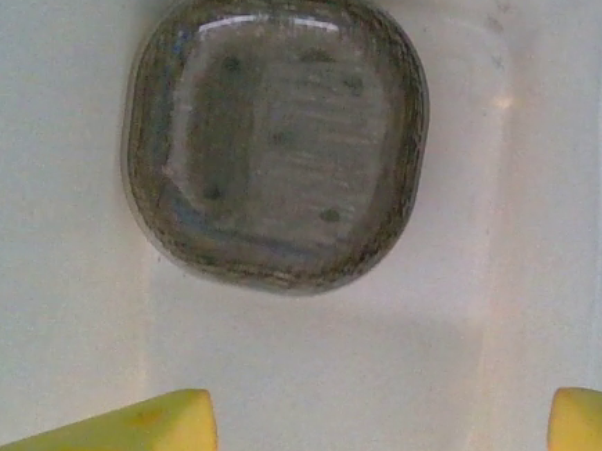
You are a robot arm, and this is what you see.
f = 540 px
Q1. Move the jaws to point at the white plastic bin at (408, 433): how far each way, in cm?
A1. Relative to where the gripper currently aims, the white plastic bin lies 1.8 centimeters to the right and 17.3 centimeters down.

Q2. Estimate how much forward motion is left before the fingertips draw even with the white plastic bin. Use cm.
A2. Counting only the direction the gripper points, the white plastic bin is ahead of the jaw tips by 15.0 centimeters.

